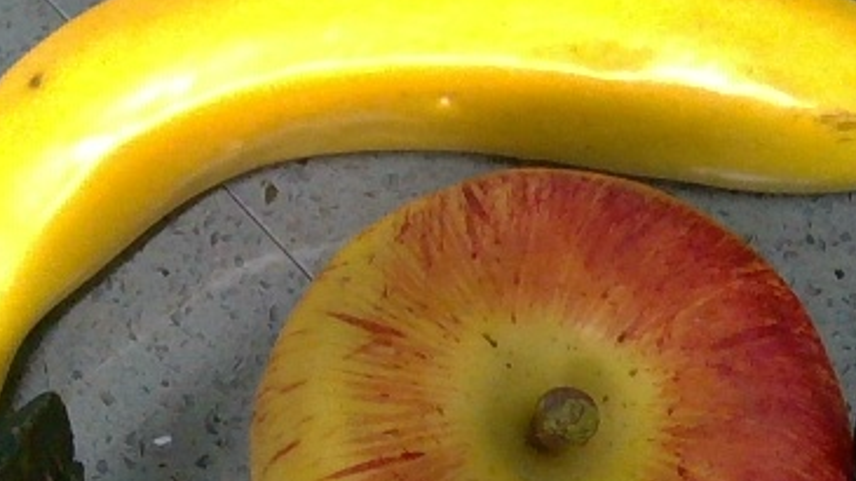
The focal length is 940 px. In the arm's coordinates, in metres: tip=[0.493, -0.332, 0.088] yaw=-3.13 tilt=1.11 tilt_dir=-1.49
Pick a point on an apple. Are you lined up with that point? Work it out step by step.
Apple: pixel (552, 430)
Going straight down, the gripper lands at: (442, 408)
Error right in the image ≈ 0.011 m
Error up in the image ≈ -0.006 m
Image right, in the arm's axes = (cos(yaw), sin(yaw)) = (cos(-3.13), sin(-3.13)) = (-1.000, -0.012)
Image up, in the arm's axes = (-sin(yaw), cos(yaw)) = (0.012, -1.000)
Move = error right × image right + error up × image up = 0.011 × (-1.000, -0.012) + (-0.006) × (0.012, -1.000) = (-0.011, 0.006) m
Target = tip + move = (0.493, -0.332) + (-0.011, 0.006) = (0.482, -0.326) m
Distance to move = √((-0.011)² + 0.006²) = 0.013 m
Lined up (within 0.02 m)? 0.013 < 0.02, so yes
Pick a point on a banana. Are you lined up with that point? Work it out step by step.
Banana: pixel (608, 57)
Going straight down, the gripper lands at: (442, 408)
Error right in the image ≈ 0.029 m
Error up in the image ≈ 0.069 m
Image right, in the arm's axes = (cos(yaw), sin(yaw)) = (cos(-3.13), sin(-3.13)) = (-1.000, -0.012)
Image up, in the arm's axes = (-sin(yaw), cos(yaw)) = (0.012, -1.000)
Move = error right × image right + error up × image up = 0.029 × (-1.000, -0.012) + 0.069 × (0.012, -1.000) = (-0.028, -0.069) m
Target = tip + move = (0.493, -0.332) + (-0.028, -0.069) = (0.465, -0.401) m
Distance to move = √((-0.028)² + (-0.069)²) = 0.074 m
Lined up (within 0.02 m)? 0.074 ≥ 0.02, so no
